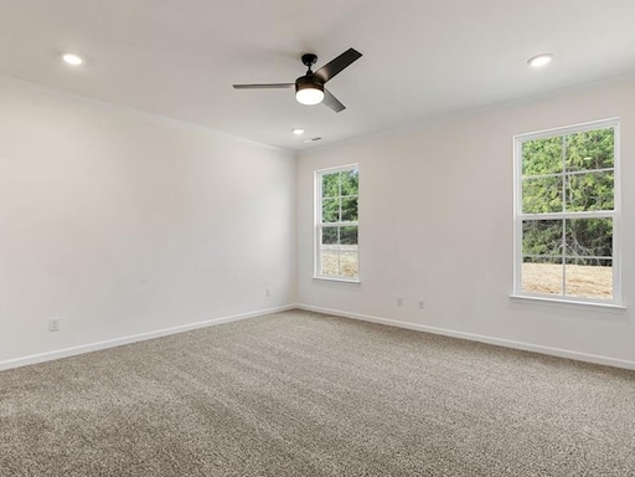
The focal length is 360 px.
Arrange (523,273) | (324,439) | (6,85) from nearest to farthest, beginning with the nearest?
(324,439), (6,85), (523,273)

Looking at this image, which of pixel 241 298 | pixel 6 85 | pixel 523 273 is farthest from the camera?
pixel 241 298

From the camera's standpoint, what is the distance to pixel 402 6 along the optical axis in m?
2.36

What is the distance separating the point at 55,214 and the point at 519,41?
4.38 meters

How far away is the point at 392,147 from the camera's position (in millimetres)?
5049

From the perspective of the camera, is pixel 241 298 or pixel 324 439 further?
pixel 241 298

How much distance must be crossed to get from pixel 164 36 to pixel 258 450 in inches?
112

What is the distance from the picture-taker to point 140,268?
13.7ft

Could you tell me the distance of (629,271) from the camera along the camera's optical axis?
3462 millimetres

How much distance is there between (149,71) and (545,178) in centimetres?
406

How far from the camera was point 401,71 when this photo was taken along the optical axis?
129 inches

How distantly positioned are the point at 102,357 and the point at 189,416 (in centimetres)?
173

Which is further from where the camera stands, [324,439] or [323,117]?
[323,117]

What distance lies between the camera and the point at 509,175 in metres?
4.11

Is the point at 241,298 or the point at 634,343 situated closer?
the point at 634,343

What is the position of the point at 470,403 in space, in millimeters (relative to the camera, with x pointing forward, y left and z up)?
(2707, -1108, -1196)

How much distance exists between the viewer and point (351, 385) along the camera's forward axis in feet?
9.76

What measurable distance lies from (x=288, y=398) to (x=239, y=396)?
1.20 feet

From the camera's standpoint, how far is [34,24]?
242 centimetres

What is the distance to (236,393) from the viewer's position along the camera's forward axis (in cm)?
278

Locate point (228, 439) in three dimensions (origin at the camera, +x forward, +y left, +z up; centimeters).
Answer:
(215, 53, -119)

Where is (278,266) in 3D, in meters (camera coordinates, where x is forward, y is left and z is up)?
(5.88, 0.65, -0.45)

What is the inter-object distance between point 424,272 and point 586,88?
2.50 meters
